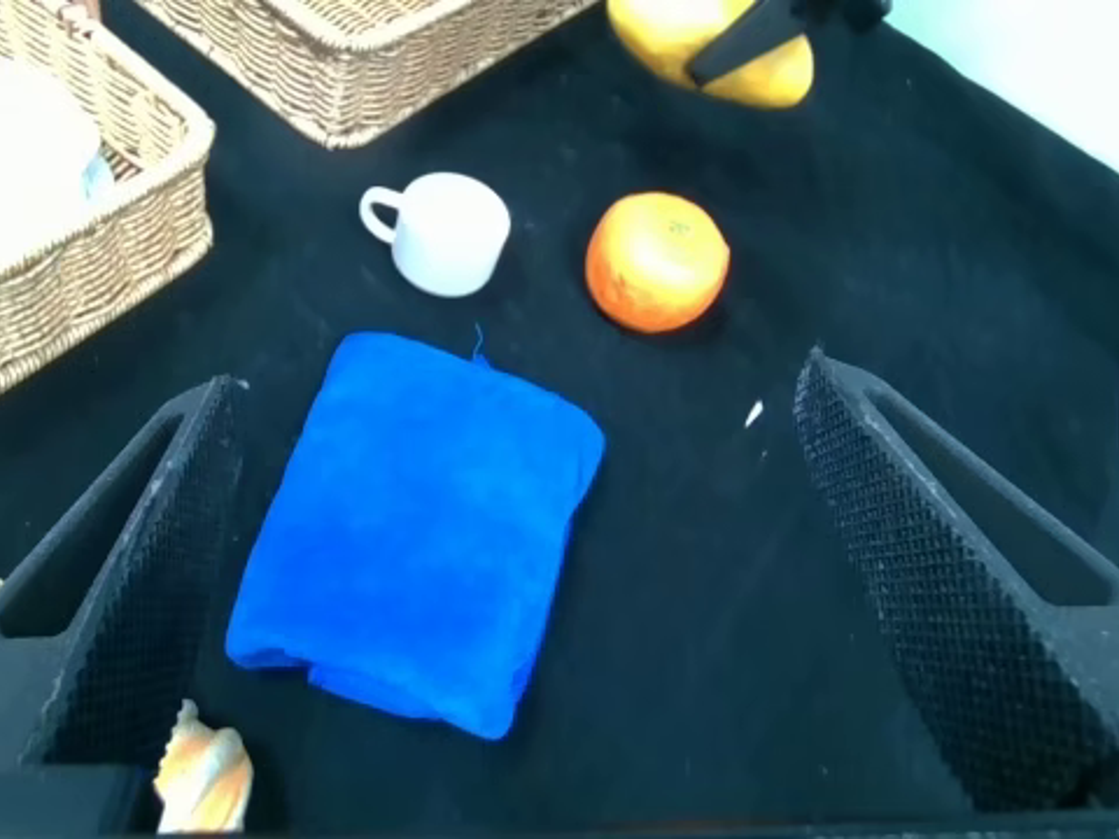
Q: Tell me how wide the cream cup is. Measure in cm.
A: 6.2 cm
